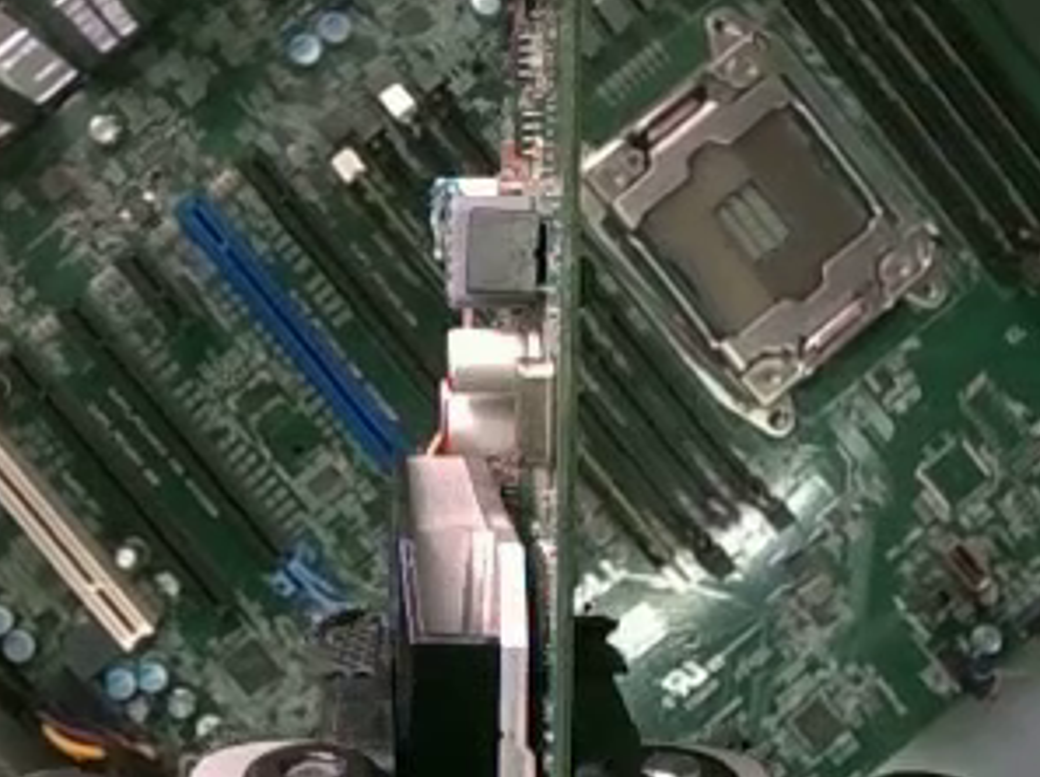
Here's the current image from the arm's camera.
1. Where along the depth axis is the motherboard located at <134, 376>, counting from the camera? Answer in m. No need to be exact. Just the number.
0.36
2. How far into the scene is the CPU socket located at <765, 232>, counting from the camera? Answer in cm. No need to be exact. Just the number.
38
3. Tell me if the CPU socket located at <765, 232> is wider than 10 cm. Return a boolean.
False
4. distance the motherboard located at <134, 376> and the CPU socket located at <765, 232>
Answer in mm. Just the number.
174
